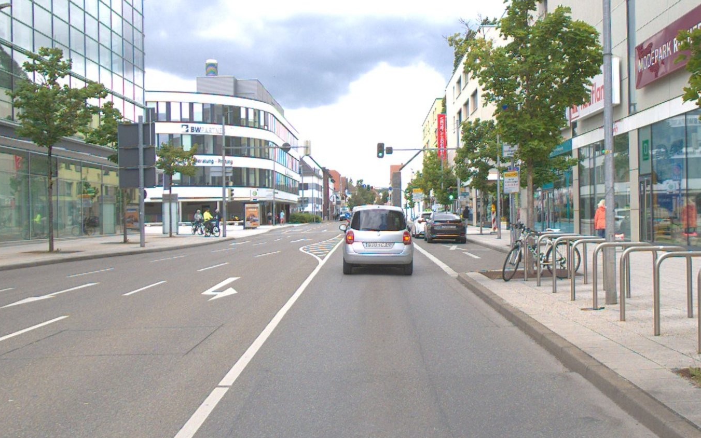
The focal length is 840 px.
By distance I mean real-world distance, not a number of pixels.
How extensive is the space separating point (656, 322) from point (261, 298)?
267 inches

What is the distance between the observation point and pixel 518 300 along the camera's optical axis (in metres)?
12.9

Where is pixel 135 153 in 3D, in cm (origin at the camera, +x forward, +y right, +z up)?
(3838, -968, 281)

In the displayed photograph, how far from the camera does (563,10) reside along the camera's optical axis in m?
16.4

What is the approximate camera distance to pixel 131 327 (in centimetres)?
1121

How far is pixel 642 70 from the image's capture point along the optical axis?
82.0 feet

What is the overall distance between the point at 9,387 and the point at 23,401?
74cm

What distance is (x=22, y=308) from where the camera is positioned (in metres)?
14.5

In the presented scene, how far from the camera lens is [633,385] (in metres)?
6.68

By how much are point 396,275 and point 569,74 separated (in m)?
5.84

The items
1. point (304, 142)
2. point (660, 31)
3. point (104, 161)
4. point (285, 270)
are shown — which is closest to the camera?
point (285, 270)

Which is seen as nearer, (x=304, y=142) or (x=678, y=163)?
(x=678, y=163)

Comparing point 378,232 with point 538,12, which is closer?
point 538,12

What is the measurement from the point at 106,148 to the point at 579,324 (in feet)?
118

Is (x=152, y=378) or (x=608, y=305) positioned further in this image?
(x=608, y=305)

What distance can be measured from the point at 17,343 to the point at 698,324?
26.6 feet

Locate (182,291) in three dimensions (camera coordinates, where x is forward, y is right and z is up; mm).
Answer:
(16095, -3174, -1319)

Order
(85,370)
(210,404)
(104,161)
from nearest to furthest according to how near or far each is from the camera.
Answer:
1. (210,404)
2. (85,370)
3. (104,161)

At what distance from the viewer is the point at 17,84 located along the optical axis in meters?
31.6

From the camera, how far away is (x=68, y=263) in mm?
28647

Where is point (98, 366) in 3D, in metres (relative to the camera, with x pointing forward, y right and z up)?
(8.35, -2.46, -1.37)

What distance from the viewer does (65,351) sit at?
9483 mm

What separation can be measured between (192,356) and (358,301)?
17.9 feet
